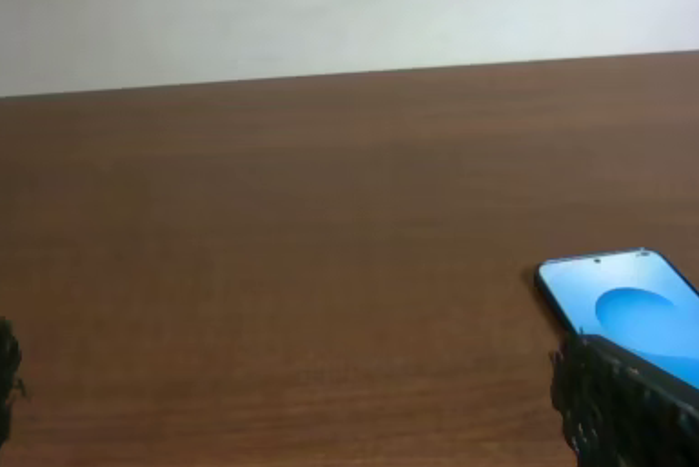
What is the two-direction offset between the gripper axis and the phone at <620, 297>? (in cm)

Right 17.4 centimeters, then down 13.6 centimeters.

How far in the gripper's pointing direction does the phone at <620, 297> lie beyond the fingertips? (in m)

0.179 meters.

